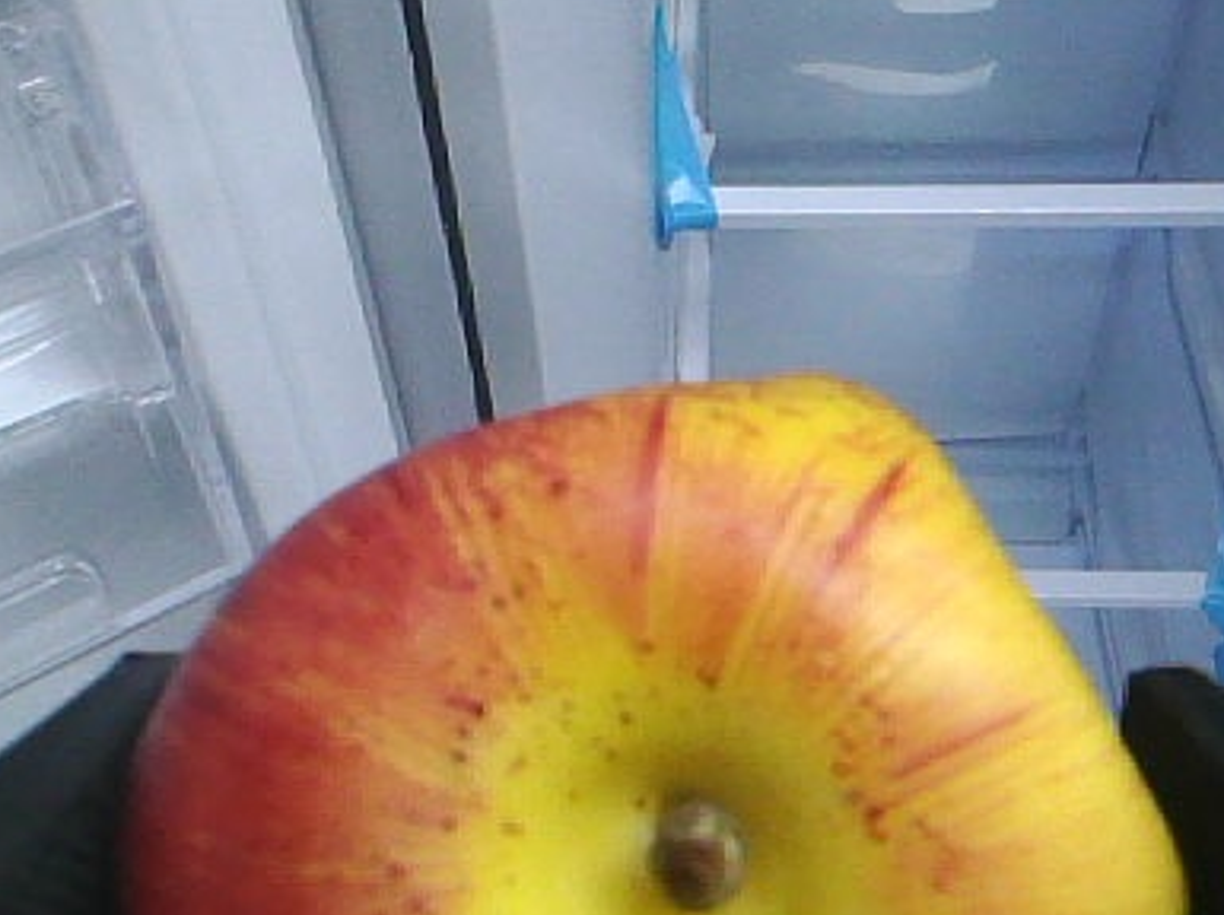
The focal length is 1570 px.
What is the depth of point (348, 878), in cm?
8.9
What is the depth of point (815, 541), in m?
0.096
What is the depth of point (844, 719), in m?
0.093
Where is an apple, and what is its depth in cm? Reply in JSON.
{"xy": [659, 783], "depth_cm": 9.4}
